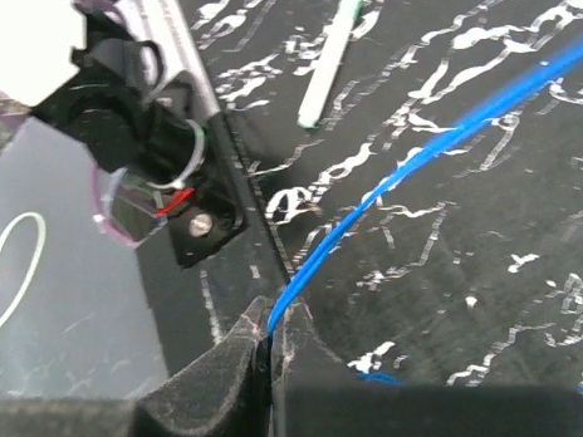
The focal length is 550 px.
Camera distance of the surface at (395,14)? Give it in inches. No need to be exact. 16 in.
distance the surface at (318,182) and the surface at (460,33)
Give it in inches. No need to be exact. 5 in.
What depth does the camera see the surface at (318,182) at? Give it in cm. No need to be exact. 39 cm.
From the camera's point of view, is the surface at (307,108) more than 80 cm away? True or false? False.
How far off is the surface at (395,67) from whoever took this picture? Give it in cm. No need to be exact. 39 cm.
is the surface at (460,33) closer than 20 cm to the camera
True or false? False.
